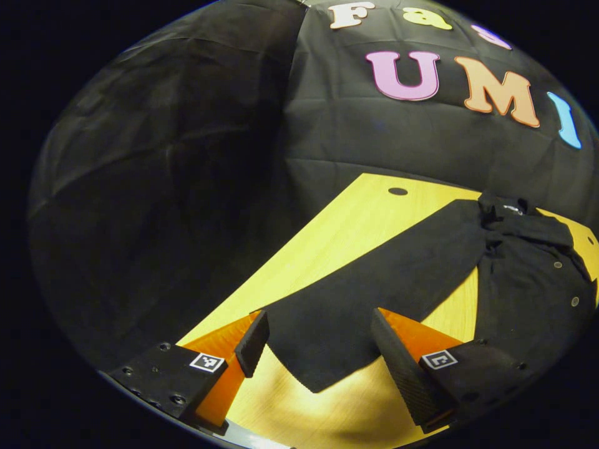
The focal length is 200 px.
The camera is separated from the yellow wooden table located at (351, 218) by 335 millimeters.
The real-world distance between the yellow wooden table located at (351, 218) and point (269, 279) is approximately 189 millimeters.
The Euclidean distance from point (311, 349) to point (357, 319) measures 55 millimeters.
